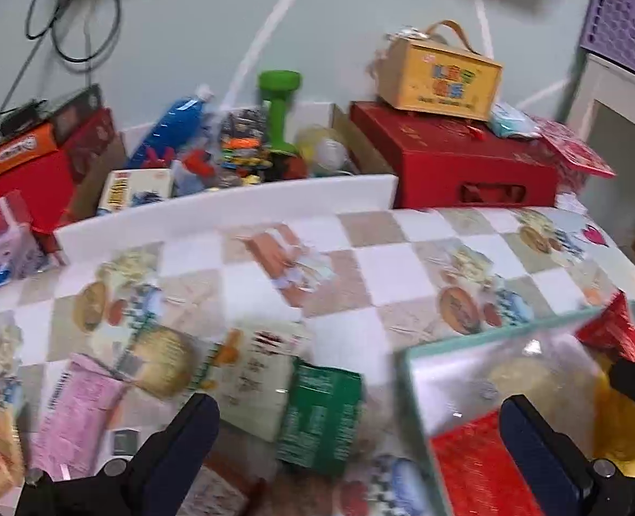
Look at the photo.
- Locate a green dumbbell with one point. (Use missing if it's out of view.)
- (280, 109)
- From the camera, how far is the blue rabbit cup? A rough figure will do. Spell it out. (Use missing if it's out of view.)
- missing
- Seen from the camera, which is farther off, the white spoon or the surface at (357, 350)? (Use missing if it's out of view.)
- missing
